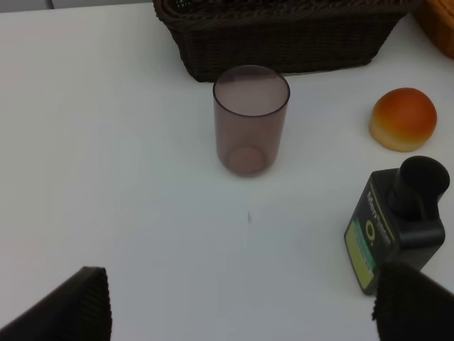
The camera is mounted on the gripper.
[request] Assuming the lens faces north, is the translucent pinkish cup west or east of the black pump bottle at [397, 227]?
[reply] West
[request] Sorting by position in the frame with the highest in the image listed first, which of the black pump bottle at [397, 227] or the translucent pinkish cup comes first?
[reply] The translucent pinkish cup
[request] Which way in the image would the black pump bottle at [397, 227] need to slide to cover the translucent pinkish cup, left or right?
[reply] Left
